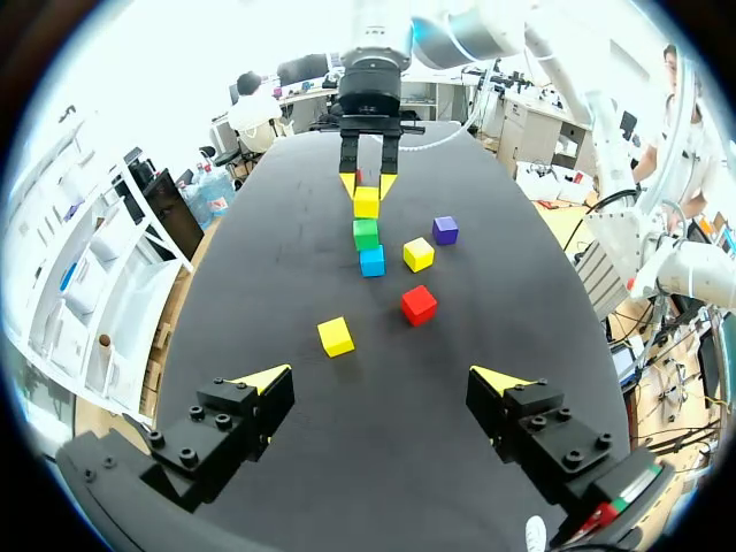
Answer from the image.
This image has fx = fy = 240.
Tell me if the point at [521, 228] is farther away than the point at [450, 87]. Answer yes or no.

No

How far into the scene is the point at [535, 173], counting from the camera?

1576 millimeters

From the camera's point of view, which is nearer: the point at [260, 435] or the point at [467, 112]?

The point at [260, 435]

Which is closest to the camera between the point at [237, 412] and the point at [373, 443]?

The point at [237, 412]

What's the as-the-crow-flies distance from the point at [237, 412] to the point at [450, 87]?

3221 millimeters

